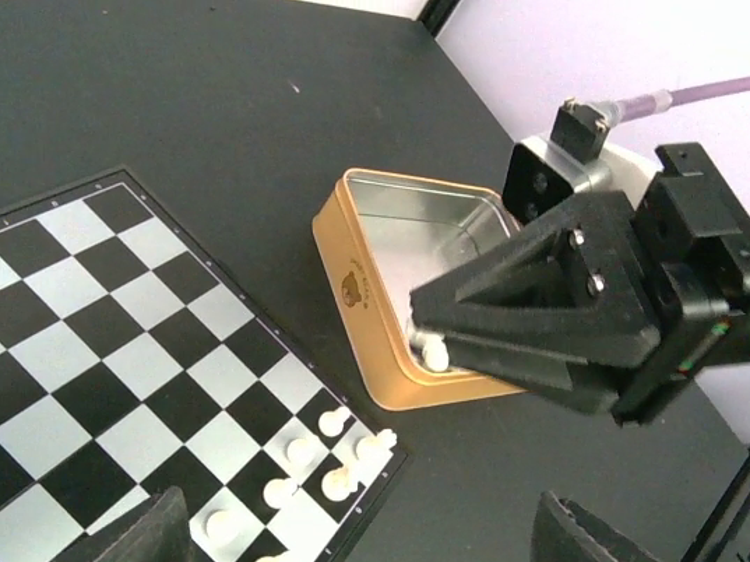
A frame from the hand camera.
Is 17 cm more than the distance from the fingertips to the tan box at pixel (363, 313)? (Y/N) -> N
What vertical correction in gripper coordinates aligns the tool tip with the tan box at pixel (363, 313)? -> down: 8.4 cm
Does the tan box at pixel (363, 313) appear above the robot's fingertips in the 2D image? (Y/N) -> Y
